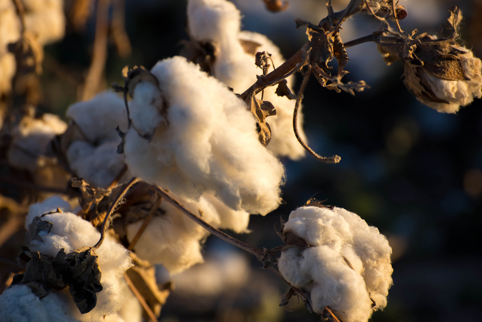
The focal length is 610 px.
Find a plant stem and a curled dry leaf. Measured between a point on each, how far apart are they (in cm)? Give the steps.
Plant stem: pixel (113, 209), depth ≈ 32.6 cm
Curled dry leaf: pixel (64, 276), depth ≈ 31.3 cm
Offset in the image plane ≈ 4.0 cm
Depth offset = 32.6 − 31.3 = 1.3 cm
Total distance = √(offset in the image plane² + depth offset²) = √(4.0² + 1.3²) = 4.2 cm
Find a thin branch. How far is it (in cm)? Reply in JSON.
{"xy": [208, 226], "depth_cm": 33.5}
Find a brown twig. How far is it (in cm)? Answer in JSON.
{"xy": [295, 124], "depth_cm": 32.5}
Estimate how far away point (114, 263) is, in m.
0.33
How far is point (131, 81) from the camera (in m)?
0.28
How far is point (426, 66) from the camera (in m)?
0.33
